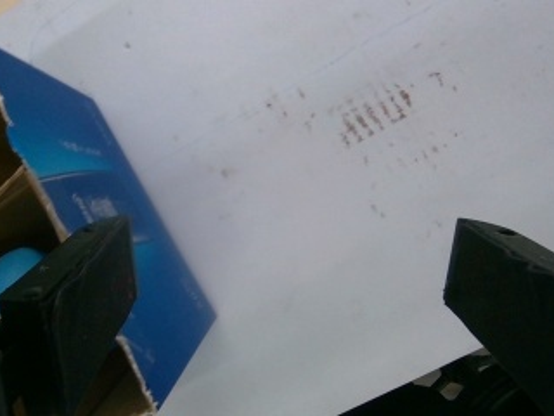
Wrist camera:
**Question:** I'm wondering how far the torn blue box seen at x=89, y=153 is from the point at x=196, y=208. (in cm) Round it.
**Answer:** approx 11cm

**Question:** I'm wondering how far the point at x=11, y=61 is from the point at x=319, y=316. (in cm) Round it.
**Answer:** approx 32cm

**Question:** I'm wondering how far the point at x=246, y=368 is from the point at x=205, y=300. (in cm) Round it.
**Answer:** approx 8cm

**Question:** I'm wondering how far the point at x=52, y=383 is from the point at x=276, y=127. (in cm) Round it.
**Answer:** approx 31cm

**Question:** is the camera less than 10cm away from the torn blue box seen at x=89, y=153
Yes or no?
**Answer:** No.

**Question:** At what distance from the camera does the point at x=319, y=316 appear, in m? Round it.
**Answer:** Its depth is about 0.36m.

